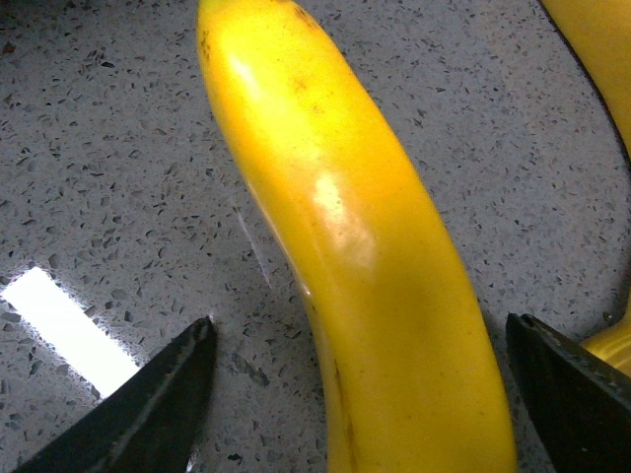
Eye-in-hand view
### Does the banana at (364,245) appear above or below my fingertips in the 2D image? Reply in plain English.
The banana at (364,245) appears above the fingertips in the 2D image.

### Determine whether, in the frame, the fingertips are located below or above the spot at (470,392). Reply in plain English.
The fingertips appear above the spot at (470,392) in the frame.

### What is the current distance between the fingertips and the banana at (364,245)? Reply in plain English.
Measured from the fingertips, the banana at (364,245) is 1.3 inches away.

